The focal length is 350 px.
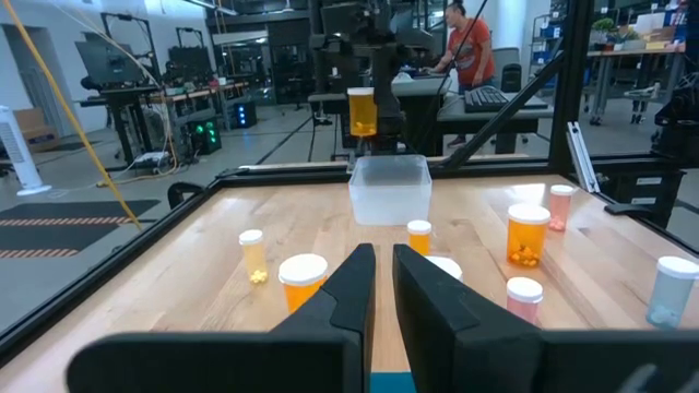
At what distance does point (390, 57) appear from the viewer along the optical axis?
0.472 meters

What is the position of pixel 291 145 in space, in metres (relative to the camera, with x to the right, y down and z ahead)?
(-0.689, -0.618, 3.988)

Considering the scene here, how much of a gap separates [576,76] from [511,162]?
7.70 inches

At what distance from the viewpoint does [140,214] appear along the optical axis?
2.924 metres

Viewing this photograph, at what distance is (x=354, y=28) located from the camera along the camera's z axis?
460 millimetres

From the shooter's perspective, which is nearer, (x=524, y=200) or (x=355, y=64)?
(x=355, y=64)

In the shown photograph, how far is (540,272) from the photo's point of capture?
405 millimetres

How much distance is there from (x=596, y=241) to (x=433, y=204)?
0.792ft

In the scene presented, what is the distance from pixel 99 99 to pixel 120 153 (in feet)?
3.438

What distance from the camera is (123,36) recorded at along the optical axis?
13.298 ft

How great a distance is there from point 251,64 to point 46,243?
326.2cm

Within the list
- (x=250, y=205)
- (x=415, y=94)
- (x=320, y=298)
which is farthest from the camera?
(x=415, y=94)

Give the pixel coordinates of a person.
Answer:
(470,49)

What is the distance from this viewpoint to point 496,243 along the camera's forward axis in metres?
0.472

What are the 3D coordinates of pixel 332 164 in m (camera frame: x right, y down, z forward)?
(-0.046, -0.084, 0.821)

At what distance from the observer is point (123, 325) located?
0.364 metres

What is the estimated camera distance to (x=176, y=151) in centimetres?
405.6

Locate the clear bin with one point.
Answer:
(389, 189)

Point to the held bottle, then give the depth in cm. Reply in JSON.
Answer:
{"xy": [363, 112], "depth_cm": 53.5}

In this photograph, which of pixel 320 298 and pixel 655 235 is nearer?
pixel 320 298
